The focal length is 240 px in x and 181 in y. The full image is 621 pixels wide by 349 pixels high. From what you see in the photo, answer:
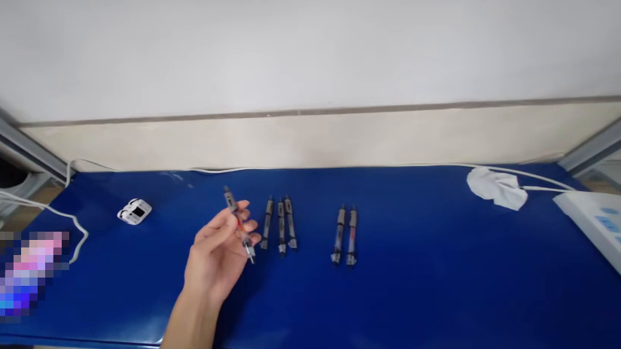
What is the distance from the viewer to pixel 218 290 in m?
0.318

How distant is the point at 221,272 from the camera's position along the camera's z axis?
0.323 m

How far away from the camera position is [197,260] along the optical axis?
30.3 centimetres

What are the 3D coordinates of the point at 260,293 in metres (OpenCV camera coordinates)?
(-0.079, 0.231, 0.377)

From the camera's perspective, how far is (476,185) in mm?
541

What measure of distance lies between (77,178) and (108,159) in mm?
133

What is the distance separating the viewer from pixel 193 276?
0.989 ft

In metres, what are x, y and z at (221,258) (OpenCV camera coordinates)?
(-0.129, 0.156, 0.341)

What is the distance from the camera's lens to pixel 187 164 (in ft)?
1.738

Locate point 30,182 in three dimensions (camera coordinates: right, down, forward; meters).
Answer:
(-0.705, 0.033, 0.496)

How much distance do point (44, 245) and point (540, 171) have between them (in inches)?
39.83

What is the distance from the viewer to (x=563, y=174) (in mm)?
627

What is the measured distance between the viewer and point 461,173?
1.872ft

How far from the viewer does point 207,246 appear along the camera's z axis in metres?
0.304
